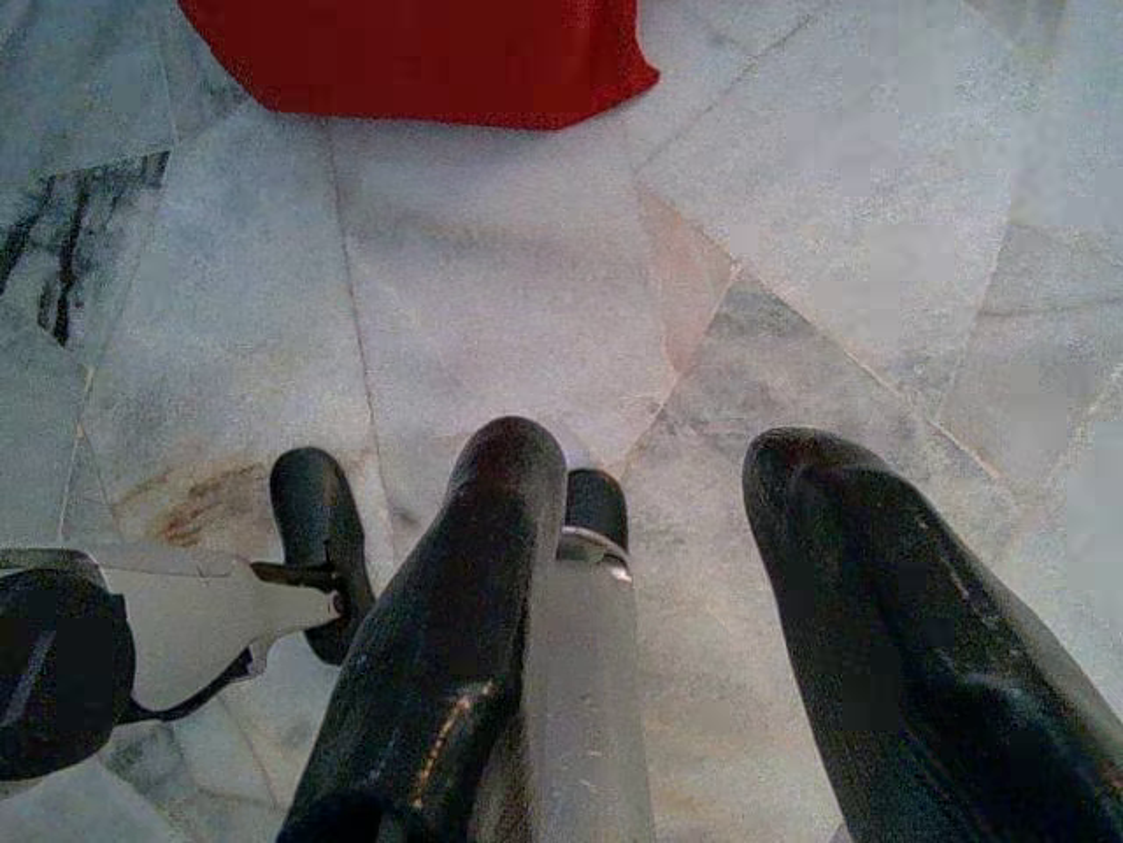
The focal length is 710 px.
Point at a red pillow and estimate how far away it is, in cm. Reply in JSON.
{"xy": [422, 53], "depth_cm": 54.2}
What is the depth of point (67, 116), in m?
0.668
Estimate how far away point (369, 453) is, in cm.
64.0
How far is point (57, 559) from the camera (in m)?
0.311
